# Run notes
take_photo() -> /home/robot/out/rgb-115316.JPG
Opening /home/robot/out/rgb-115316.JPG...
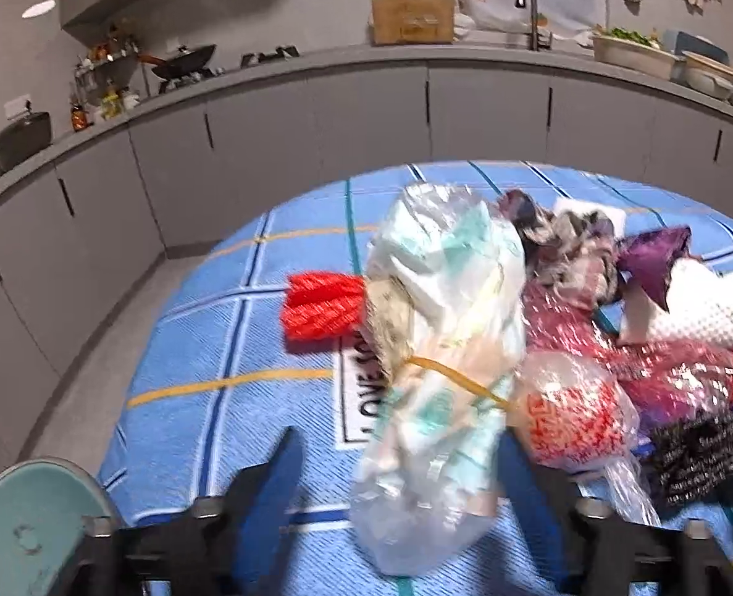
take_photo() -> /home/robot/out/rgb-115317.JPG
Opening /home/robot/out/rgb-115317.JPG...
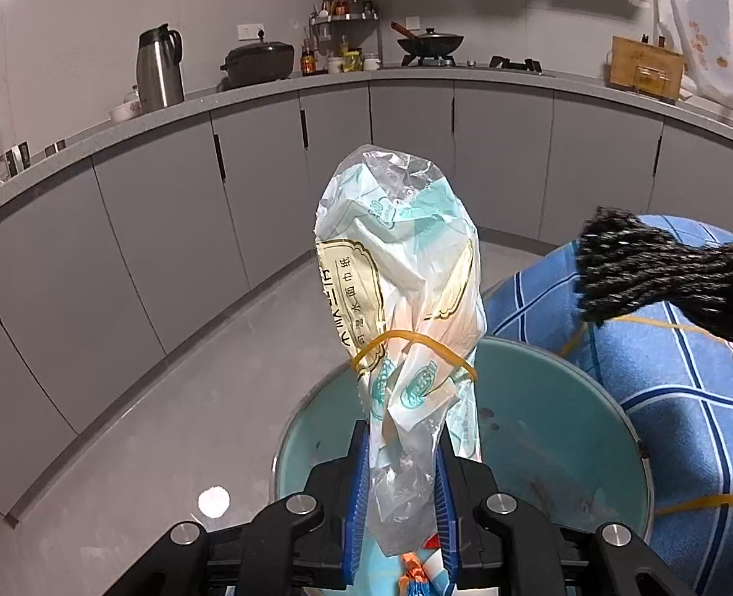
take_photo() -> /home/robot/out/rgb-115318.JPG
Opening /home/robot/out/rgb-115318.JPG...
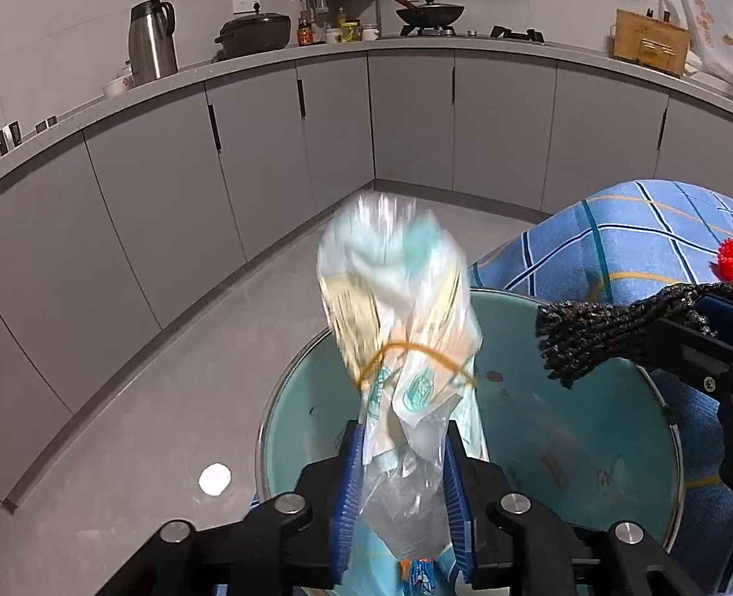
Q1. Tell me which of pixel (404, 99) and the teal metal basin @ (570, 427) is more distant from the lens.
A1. Pixel (404, 99)

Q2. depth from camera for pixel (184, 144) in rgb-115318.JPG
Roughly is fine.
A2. 94 cm

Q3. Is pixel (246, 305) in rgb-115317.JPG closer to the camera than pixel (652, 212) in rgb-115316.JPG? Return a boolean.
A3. False

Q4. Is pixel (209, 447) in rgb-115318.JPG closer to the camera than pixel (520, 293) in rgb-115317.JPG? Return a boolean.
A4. False

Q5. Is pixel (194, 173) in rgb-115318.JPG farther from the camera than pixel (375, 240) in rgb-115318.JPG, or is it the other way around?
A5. Pixel (194, 173) in rgb-115318.JPG

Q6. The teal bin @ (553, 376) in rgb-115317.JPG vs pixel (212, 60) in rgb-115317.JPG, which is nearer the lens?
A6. The teal bin @ (553, 376) in rgb-115317.JPG

